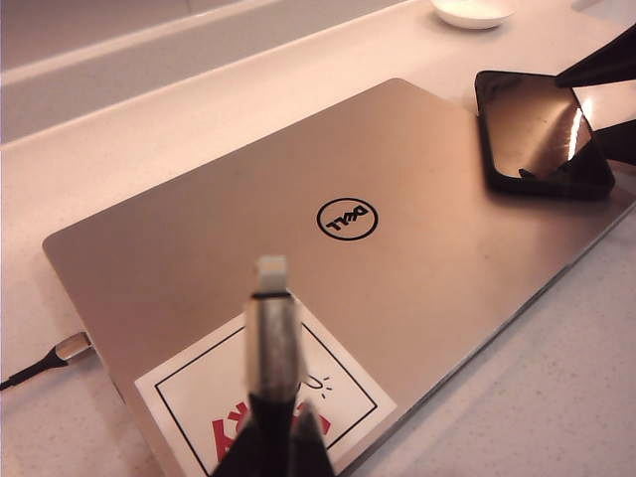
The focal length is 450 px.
0.2m — is the spot at pixel (x=169, y=246) closer than that to the camera?
no

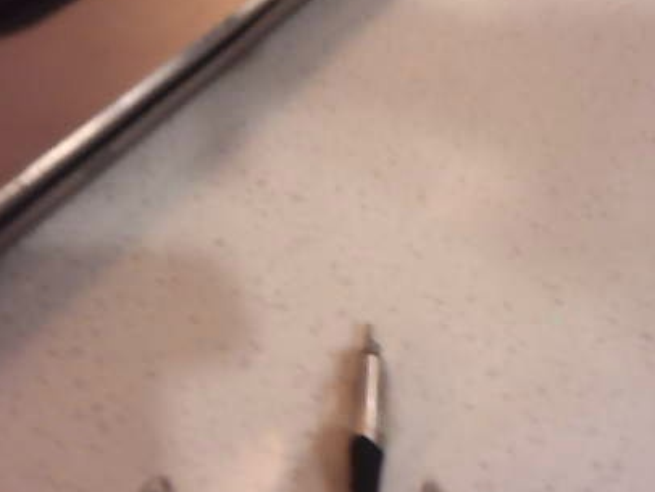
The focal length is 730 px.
0.3m — is the spot at pixel (x=210, y=183) closer than that to the camera?
yes

